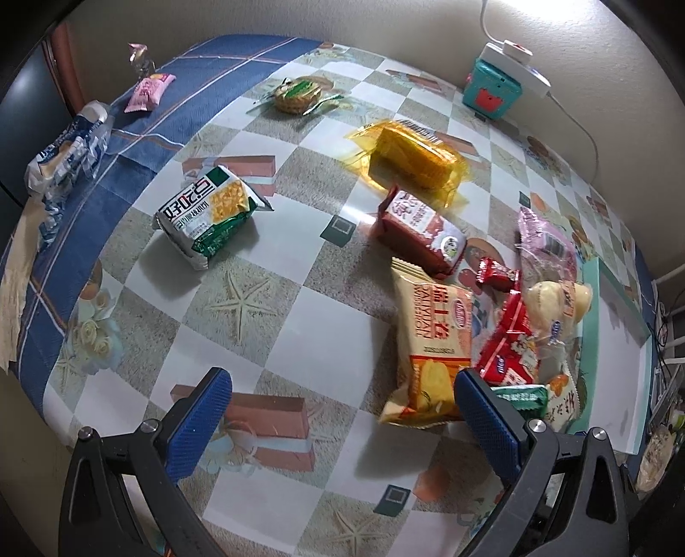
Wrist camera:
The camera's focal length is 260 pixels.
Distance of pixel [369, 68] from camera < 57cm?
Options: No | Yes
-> Yes
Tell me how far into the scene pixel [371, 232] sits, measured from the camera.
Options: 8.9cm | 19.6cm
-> 19.6cm
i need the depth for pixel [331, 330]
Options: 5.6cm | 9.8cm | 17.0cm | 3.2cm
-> 17.0cm
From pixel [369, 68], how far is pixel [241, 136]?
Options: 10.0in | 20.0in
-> 10.0in
